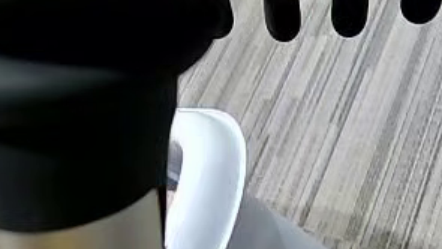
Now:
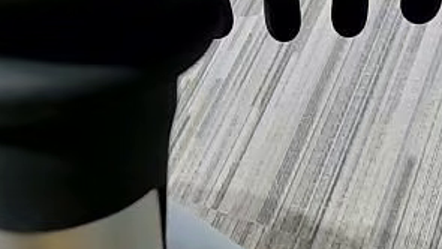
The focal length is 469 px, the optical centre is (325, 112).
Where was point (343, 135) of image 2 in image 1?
[426, 150]
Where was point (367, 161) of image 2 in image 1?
out of view
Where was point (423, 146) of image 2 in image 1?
out of view
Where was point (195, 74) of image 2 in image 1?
[271, 94]
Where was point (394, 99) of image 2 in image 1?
out of view
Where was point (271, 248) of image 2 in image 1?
out of view
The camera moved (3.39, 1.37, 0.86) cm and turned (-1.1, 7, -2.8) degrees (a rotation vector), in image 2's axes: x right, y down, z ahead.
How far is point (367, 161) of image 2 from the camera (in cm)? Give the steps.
In image 1: out of view, so can't triangulate
Depth by eye ≈ 64.8 cm
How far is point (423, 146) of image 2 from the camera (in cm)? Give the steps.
In image 1: out of view, so can't triangulate
Depth by eye ≈ 61.3 cm
